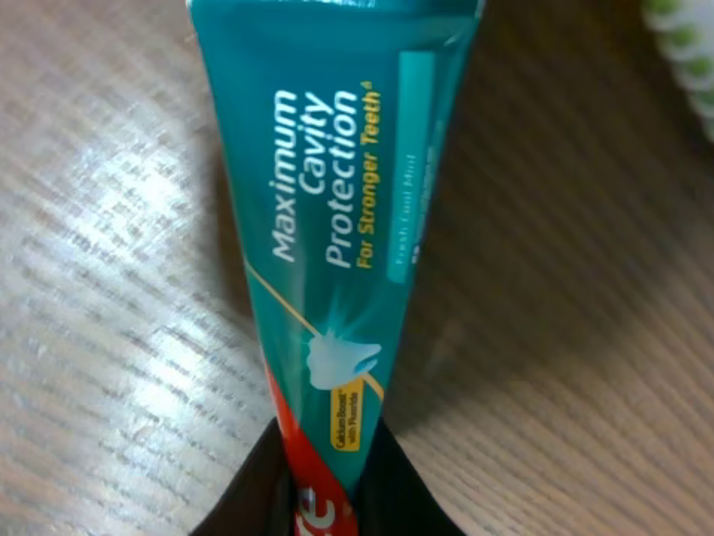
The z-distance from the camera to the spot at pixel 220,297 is 0.083 meters.
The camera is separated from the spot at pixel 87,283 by 0.079 meters.
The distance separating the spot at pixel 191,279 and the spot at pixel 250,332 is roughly 0.015 meters.
